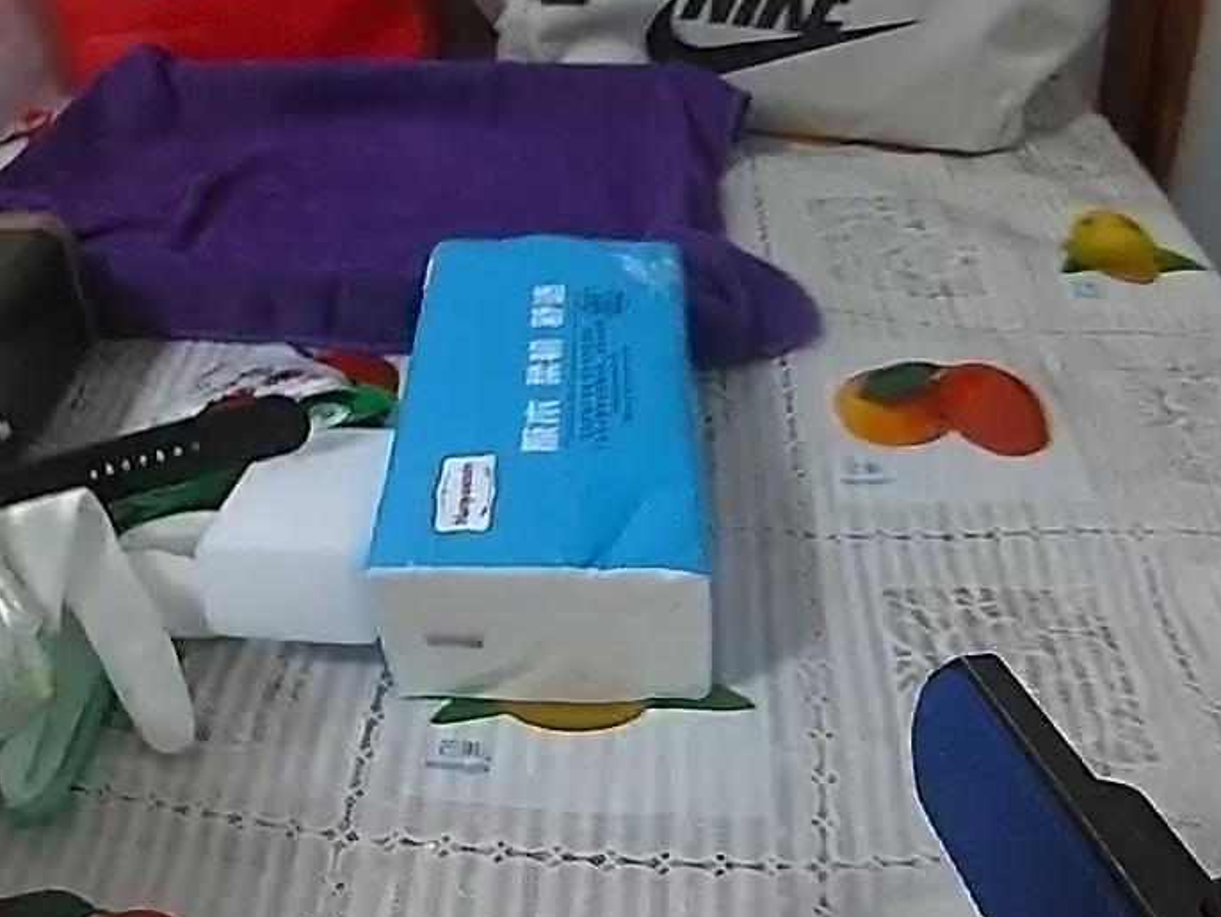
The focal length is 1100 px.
Q1. Can you tell whether the blue tissue pack is broader than 13 centimetres?
a: No
b: Yes
A1. a

Q2. What's the z-distance of the blue tissue pack from the camera?
a: 15.6 centimetres
b: 26.9 centimetres
A2. b

